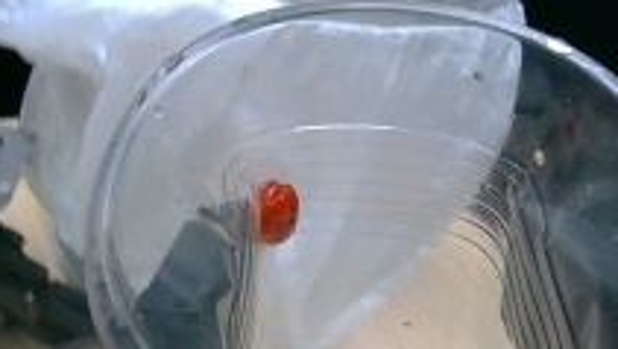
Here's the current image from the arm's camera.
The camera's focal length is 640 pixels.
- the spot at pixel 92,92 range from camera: 257 millimeters.
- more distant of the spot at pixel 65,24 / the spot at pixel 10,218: The spot at pixel 10,218.
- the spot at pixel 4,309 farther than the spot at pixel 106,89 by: 65 millimeters.
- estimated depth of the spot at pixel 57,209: 307 millimeters.
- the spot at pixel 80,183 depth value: 278 millimeters.
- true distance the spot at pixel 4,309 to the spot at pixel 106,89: 136 millimeters.
